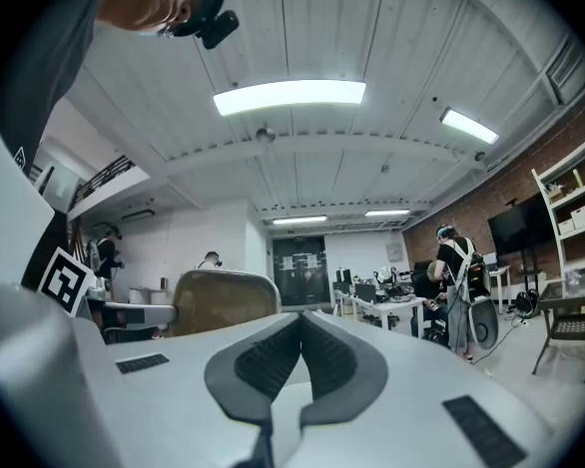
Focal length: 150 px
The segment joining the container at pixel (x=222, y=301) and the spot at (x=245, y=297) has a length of 0.040 metres.
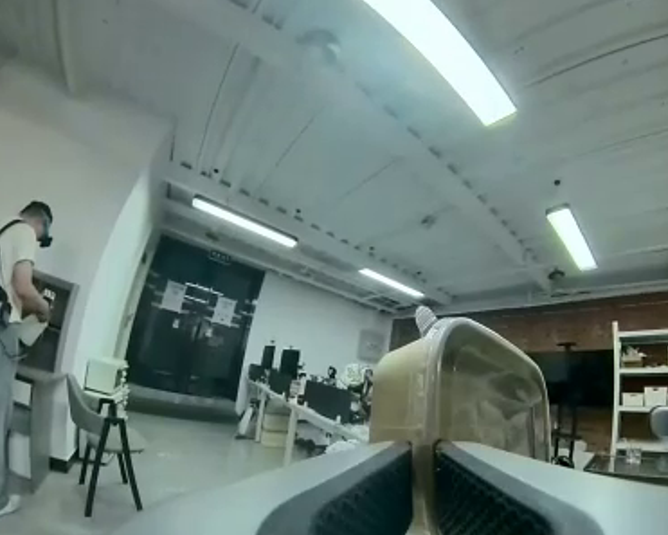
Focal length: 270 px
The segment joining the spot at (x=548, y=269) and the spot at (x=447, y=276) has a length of 1.683 metres.
